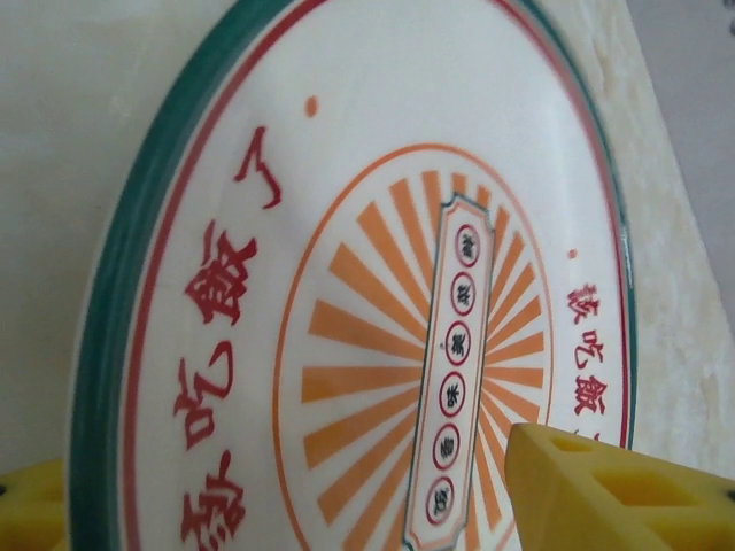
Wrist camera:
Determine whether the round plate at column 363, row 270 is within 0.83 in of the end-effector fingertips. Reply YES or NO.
NO
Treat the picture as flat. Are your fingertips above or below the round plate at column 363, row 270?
below
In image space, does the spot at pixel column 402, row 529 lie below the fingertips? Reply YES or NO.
YES
